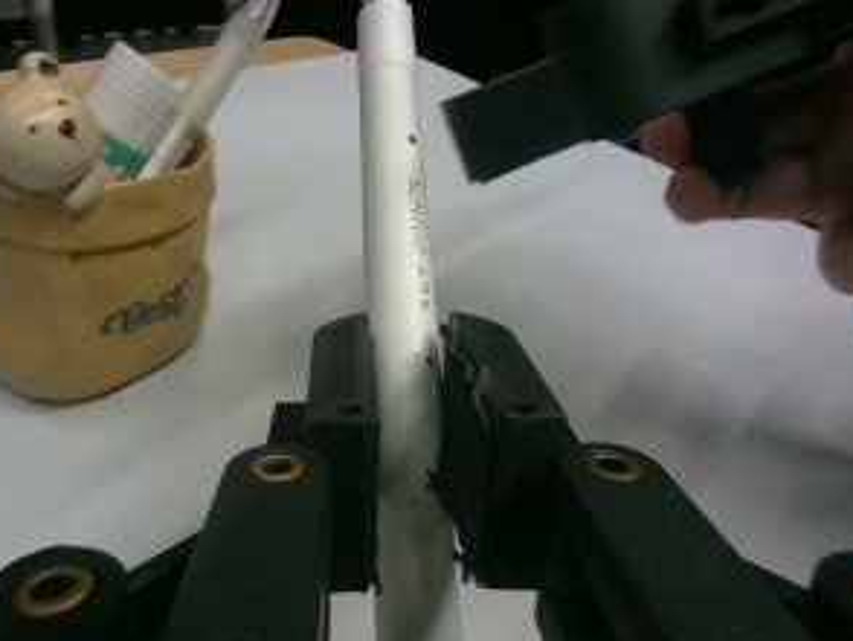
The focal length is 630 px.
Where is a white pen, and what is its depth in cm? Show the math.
Position in the image: (398, 247)
Edges: (374, 350), (443, 346)
Apparent size = √((443 − 374)² + (350 − 346)²) = 69 px
Real size ≈ 1.0 cm
Distance = focal length × real size / apparent size = 630 × 1.0 / 69 = 9.1 cm
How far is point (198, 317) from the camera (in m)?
0.234
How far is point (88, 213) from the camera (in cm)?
17.0
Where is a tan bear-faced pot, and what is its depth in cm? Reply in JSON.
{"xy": [82, 274], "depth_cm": 18.0}
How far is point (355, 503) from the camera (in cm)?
7.5
